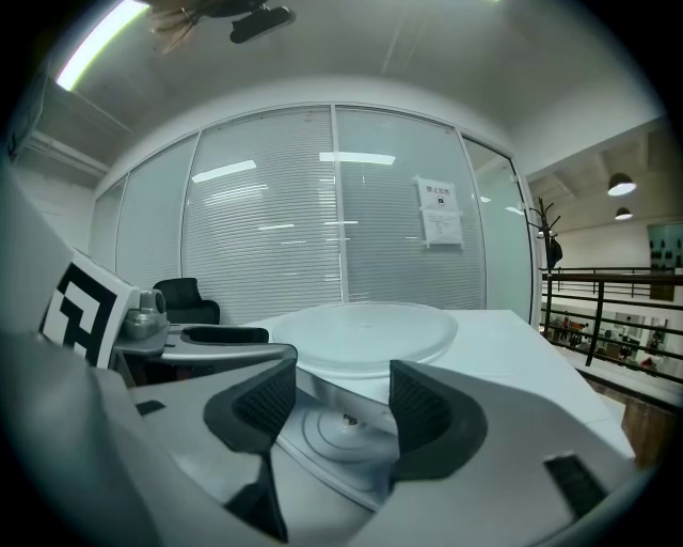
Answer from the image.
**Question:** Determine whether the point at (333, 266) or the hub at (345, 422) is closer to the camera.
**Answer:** hub at (345, 422)

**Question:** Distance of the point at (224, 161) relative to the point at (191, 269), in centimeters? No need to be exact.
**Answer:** 75

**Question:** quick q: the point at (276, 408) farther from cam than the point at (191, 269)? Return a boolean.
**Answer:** false

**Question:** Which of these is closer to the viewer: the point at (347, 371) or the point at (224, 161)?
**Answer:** point at (347, 371)

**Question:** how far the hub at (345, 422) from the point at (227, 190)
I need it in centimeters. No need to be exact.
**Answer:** 124

